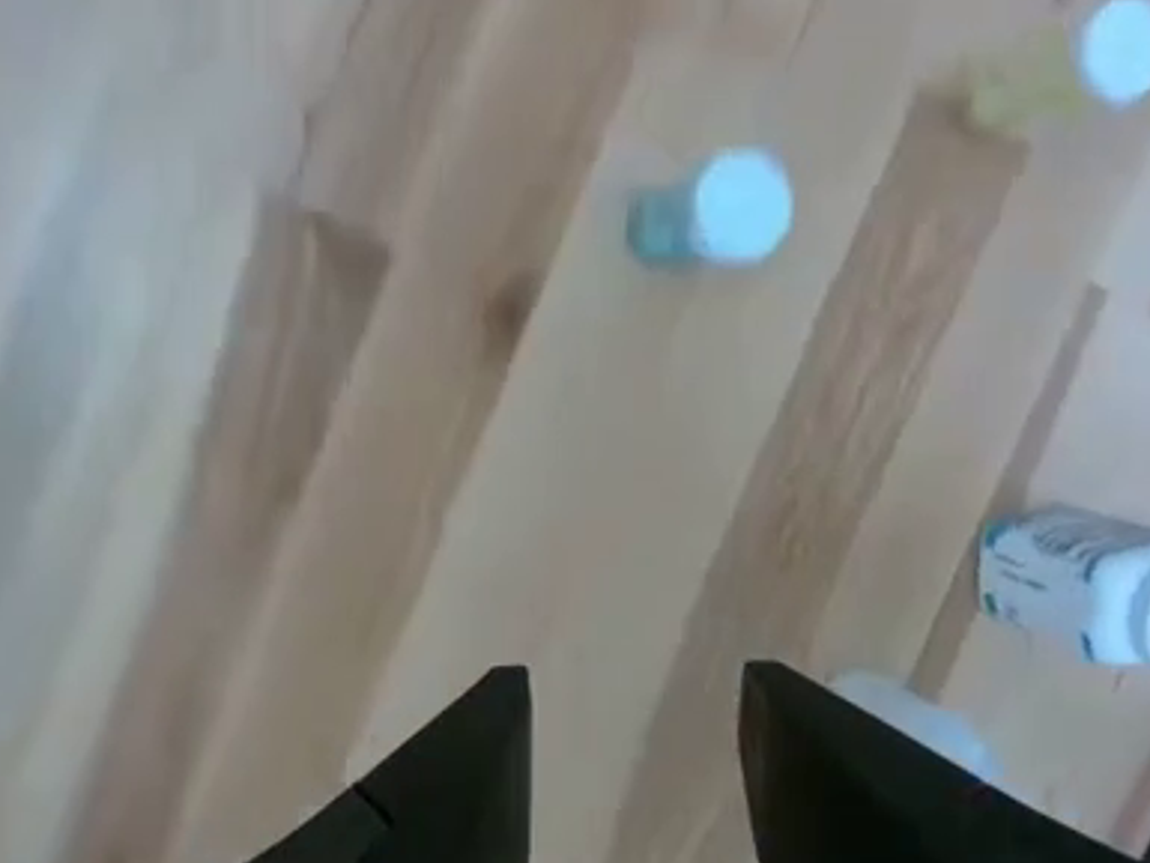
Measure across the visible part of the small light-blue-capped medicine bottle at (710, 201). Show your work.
Real span ≈ 2.5 cm
Edges: (710, 156), (710, 264)
Span in pixels = 264 - 156 = 108 px
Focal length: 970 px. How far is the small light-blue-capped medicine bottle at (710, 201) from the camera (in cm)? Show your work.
Distance from the camera = focal length * real span / span in pixels = 970 * 2.5 / 108 = 22.5 cm
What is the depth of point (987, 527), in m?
0.346
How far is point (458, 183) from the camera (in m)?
0.281
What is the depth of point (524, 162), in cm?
28.4
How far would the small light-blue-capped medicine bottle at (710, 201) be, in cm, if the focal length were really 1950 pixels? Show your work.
Distance from the camera = focal length * real span / span in pixels = 1950 * 2.5 / 108 = 45.1 cm
